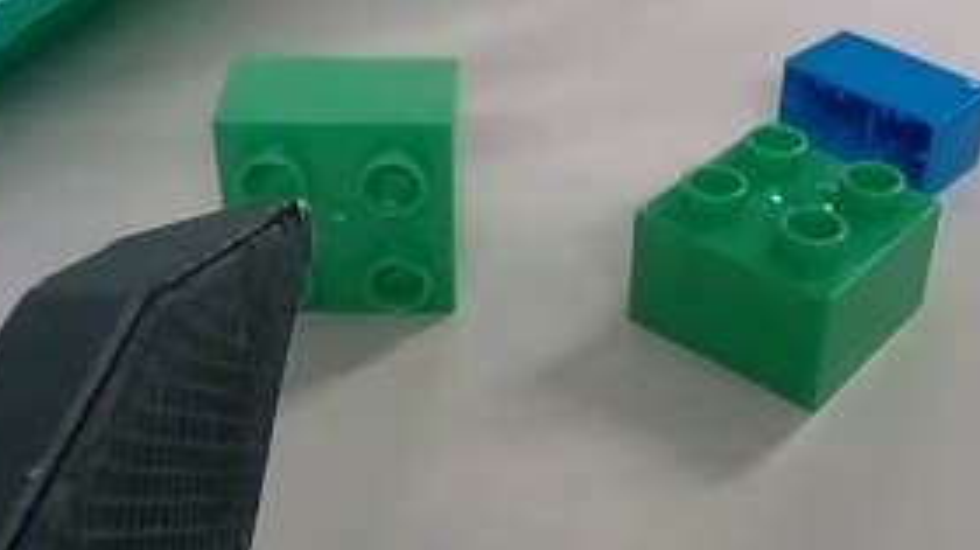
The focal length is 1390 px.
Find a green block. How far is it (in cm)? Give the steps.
Location: (782, 260)
Edges: (664, 195), (908, 317)
Span in the image = √((908 − 664)² + (317 − 195)²) = 273 px
Real span ≈ 4.0 cm
Depth = focal length × real span ÷ span in the image = 1390 × 4.0 ÷ 273 = 20.4 cm
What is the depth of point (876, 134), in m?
0.238
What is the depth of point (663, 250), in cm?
19.3
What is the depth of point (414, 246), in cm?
19.4
